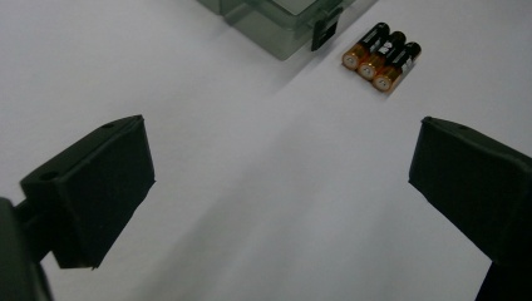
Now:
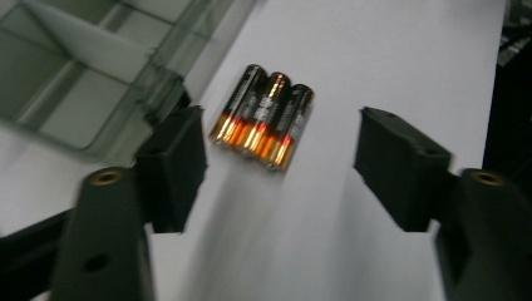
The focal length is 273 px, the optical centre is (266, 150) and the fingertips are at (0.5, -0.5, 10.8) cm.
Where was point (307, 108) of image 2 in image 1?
[415, 57]
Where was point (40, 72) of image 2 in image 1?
out of view
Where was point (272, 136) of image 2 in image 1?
[389, 65]
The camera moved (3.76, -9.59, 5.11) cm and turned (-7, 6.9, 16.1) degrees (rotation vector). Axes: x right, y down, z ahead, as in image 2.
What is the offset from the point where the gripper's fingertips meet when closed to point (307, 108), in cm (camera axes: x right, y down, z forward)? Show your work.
In image 1: (415, 57)
Lens distortion: small
Without the rotation = (415, 57) rotated by (7, -6.9, -16.1) degrees = (347, -10)
Parallax in y = -10 - 108 = -118 px
Pixels from centre = -10 - 150 = -160 px
Depth = (focal length * move down - pixels from centre * move ahead) / parallax = (273 * (-9.59) - (-160) * 5.11) / (-118) = (-2618.07 - (-817.6)) / (-118) = -1800.47 / (-118) = 15.3 cm
Right of the camera = (x - centre x) * depth / focal length = (307 - 266) * 15.3 / 273 = 2.3 cm
Down from the camera = (y - centre y) * depth / focal length = (108 - 150) * 15.3 / 273 = -2.4 cm
From the fingertips = (right, down, depth) - fingertips = (2.3, -2.4, 15.3) - (0.5, -0.5, 10.8) = (1.8, -1.9, 4.5) cm
Would the fingertips close on that exact spot? no
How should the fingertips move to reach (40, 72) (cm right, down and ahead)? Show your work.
In image 1: out of view, so can't triangulate
Depth by eye: about 14.0 cm
Right of the camera = (x - centre x) * depth / focal length = (40 - 266) * 14.0 / 273 = -11.6 cm
Down from the camera = (y - centre y) * depth / focal length = (72 - 150) * 14.0 / 273 = -4.0 cm
From the fingertips = (right, down, depth) - fingertips = (-11.6, -4.0, 14.0) - (0.5, -0.5, 10.8) = (-12.1, -3.5, 3.2) cm
Would the fingertips close on that exact spot? no
